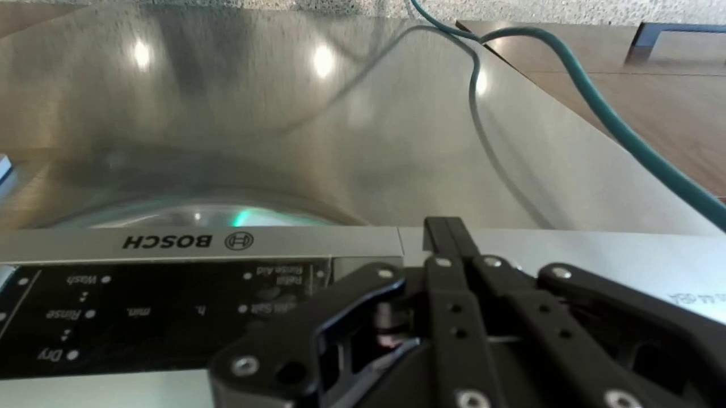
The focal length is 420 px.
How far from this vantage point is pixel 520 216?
246 millimetres

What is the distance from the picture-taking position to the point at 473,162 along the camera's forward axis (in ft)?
0.983

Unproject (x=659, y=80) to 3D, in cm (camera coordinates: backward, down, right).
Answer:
(-51.3, -15.5, 36.1)

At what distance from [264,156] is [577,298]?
0.222m

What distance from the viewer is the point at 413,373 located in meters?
0.085

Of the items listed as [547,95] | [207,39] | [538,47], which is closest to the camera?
[547,95]

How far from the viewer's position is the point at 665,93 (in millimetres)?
471

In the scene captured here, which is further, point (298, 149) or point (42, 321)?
point (298, 149)

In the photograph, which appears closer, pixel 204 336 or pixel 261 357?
pixel 261 357

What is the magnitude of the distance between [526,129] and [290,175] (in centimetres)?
20.9

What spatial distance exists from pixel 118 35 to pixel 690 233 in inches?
23.99

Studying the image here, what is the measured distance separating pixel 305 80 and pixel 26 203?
10.67 inches

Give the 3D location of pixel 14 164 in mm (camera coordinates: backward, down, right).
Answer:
(-249, -25, -209)

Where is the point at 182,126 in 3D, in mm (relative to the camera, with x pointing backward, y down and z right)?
(-313, -59, -137)

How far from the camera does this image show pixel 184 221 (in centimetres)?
21.5

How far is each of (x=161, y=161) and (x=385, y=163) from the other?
0.146 m

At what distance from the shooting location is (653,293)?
17.9 cm

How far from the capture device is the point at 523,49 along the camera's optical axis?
601 mm

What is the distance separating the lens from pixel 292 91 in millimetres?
395

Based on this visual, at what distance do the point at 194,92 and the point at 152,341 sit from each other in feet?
0.952

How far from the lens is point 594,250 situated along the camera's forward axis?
198 millimetres

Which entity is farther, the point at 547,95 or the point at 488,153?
the point at 547,95

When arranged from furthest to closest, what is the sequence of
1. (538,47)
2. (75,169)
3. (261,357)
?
1. (538,47)
2. (75,169)
3. (261,357)
